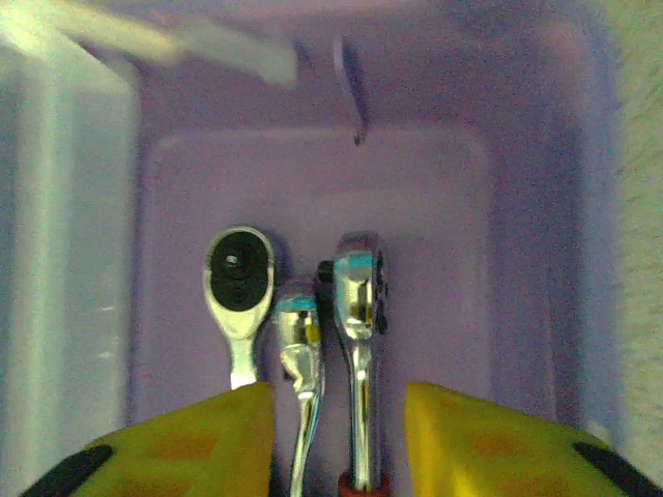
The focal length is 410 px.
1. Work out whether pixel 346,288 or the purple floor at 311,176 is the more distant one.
The purple floor at 311,176 is further.
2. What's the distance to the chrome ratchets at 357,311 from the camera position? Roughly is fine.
13cm or so.
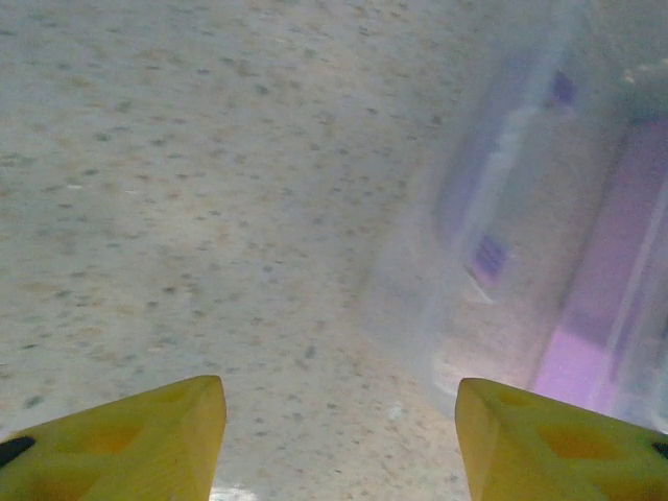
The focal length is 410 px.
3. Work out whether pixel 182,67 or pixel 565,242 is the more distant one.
Pixel 565,242 is further.
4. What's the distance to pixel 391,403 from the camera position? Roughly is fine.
20cm or so.
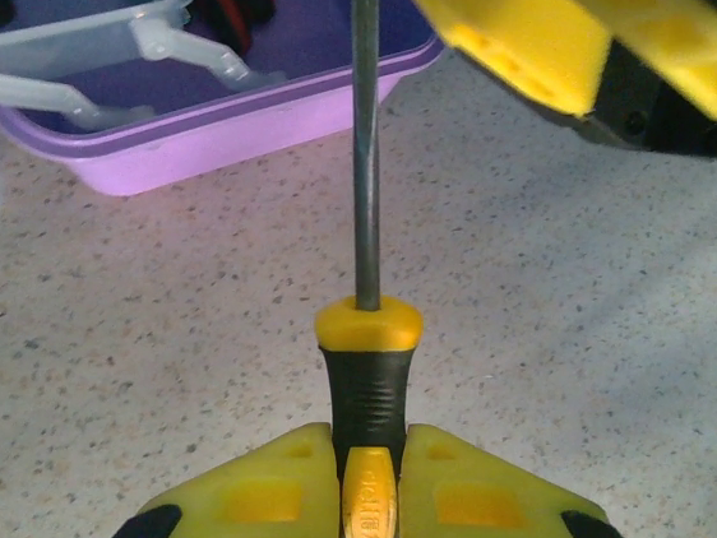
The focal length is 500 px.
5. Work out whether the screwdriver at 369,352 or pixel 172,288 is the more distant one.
Pixel 172,288 is further.
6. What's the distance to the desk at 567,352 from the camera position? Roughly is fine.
26cm or so.
